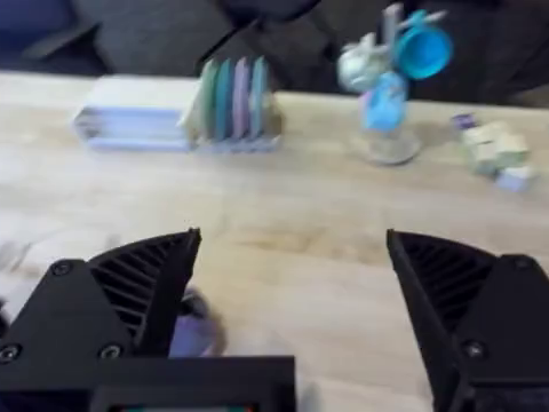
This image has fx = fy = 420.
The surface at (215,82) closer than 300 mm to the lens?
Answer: No.
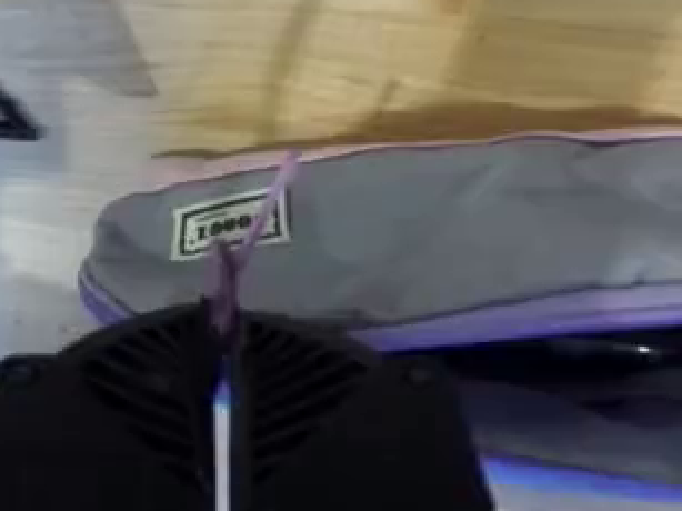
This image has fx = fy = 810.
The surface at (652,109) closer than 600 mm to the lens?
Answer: Yes.
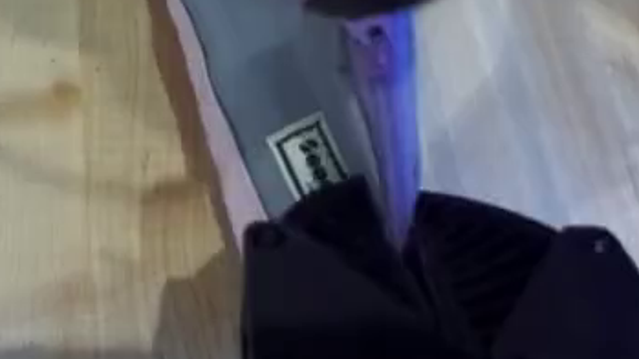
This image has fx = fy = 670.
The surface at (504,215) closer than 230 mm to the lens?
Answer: Yes.
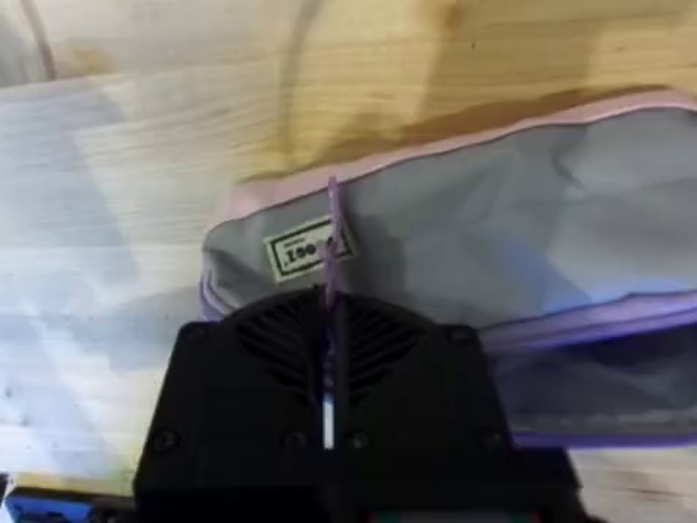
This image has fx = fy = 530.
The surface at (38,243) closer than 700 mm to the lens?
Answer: Yes.
